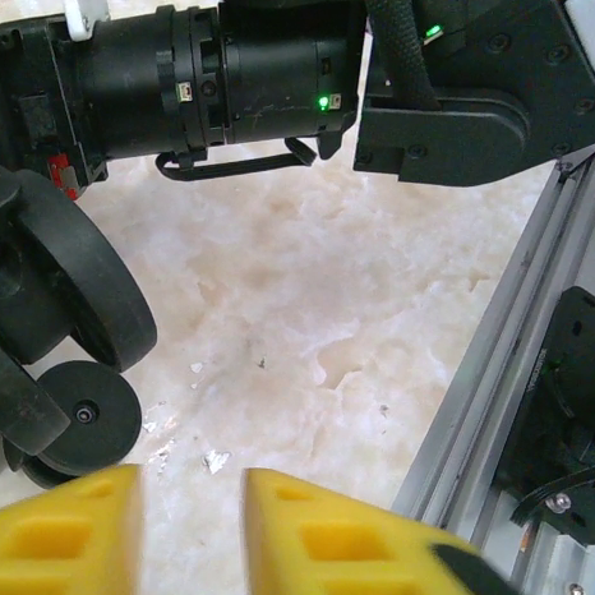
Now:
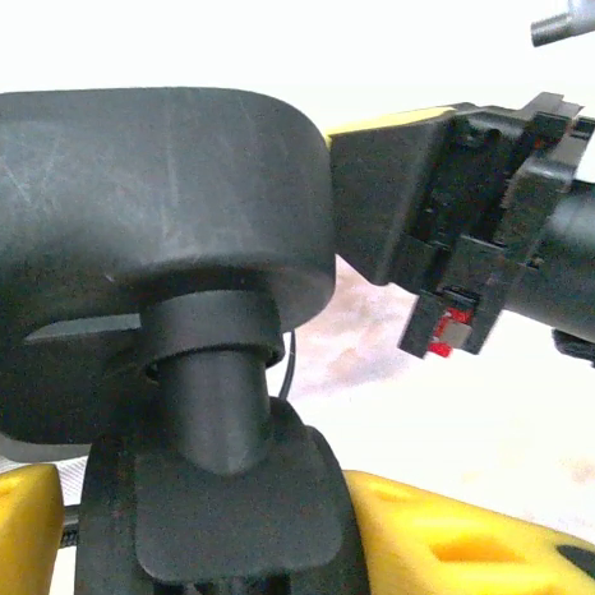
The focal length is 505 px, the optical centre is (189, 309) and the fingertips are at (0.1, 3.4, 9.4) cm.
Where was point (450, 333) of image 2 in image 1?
[66, 180]
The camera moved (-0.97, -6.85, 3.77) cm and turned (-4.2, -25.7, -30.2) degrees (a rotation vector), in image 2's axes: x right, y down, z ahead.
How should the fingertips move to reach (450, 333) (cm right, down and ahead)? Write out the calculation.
In image 1: (66, 180)
Lens distortion: small
With the camera's turn undone = (66, 180) rotated by (4.2, 25.7, 30.2) degrees = (382, 151)
Disparity in y = 151 - 333 = -182 px
Pixels from centre = 151 - 309 = -158 px
Depth = (focal length * move down - pixels from centre * move ahead) / disparity = (505 * (-6.85) - (-158) * 3.77) / (-182) = (-3459.25 - (-595.66)) / (-182) = -2863.59 / (-182) = 15.7 cm
Right of the camera = (x - centre x) * depth / focal length = (450 - 189) * 15.7 / 505 = 8.1 cm
Down from the camera = (y - centre y) * depth / focal length = (333 - 309) * 15.7 / 505 = 0.7 cm
From the fingertips = (right, down, depth) - fingertips = (8.1, 0.7, 15.7) - (0.1, 3.4, 9.4) = (8.0, -2.7, 6.3) cm
Between the fingers? no
